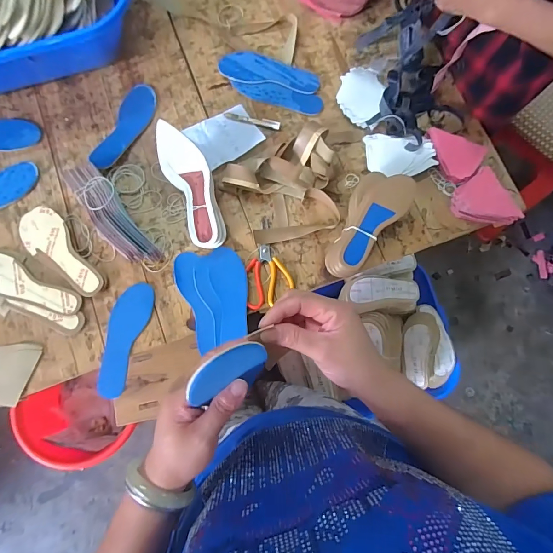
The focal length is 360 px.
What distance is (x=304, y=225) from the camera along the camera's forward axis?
31.17 inches

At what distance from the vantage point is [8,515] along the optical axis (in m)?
1.300

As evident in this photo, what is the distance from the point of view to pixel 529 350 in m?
1.503

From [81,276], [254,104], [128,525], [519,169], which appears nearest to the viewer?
[128,525]

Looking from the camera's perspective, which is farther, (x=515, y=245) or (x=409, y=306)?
(x=515, y=245)

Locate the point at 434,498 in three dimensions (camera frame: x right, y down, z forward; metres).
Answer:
(0.107, 0.150, 0.244)

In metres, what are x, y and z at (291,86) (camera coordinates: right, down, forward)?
(0.036, -0.455, 0.865)

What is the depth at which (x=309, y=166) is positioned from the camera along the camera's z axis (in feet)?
2.623

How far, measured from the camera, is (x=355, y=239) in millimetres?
685

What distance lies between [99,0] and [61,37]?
0.187m

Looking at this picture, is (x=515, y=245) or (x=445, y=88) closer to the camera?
(x=445, y=88)

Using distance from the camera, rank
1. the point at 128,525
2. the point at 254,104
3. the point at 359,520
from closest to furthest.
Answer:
the point at 359,520 → the point at 128,525 → the point at 254,104

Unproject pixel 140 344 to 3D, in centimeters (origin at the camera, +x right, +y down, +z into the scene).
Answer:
(-27.4, 13.8, 72.8)

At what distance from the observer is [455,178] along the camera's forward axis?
797 millimetres

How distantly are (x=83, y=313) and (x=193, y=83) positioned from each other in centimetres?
59.2

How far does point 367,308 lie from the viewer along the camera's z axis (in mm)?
1131

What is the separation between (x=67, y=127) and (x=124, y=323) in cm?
48.8

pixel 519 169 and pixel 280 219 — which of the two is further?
pixel 519 169

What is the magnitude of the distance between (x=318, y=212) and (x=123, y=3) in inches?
23.61

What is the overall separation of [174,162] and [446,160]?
59.0 cm

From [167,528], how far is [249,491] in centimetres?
8.9

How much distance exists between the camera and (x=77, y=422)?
1.140m

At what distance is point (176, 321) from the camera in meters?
0.741
